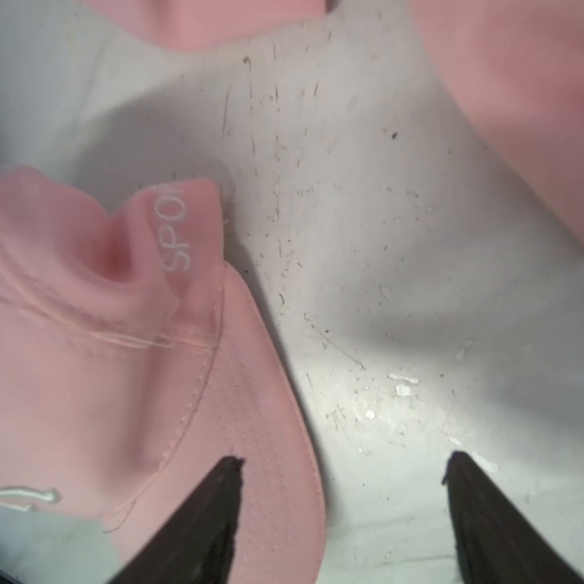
**distance from fingertips to the pink cap near x=82, y=368? In centimetres, please. Roughly is fine.**
8 cm.

**Sideways, where's the brim near x=247, y=422 compared to the fingertips? In centimetres, please. Roughly is fine.**
4 cm to the left.

